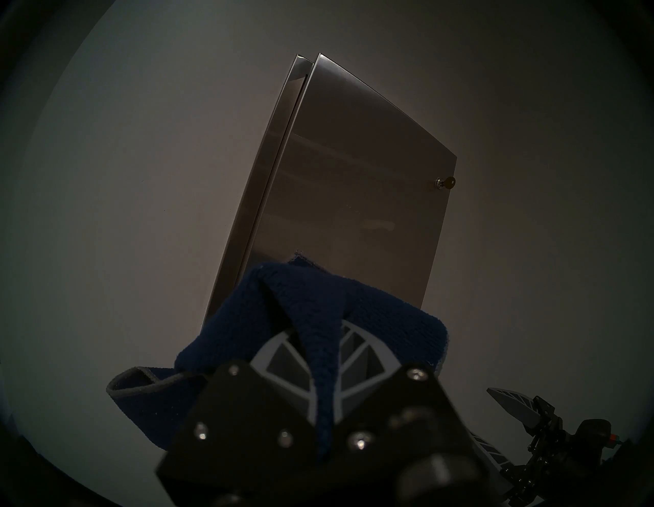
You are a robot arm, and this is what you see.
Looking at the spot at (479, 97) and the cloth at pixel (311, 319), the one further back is the spot at (479, 97).
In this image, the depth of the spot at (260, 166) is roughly 12.6 inches.
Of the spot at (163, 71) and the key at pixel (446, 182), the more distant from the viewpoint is the key at pixel (446, 182).
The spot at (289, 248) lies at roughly 11.8 inches from the camera.
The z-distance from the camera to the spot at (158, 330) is 11.1 inches.
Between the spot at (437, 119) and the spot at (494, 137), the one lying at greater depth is the spot at (494, 137).
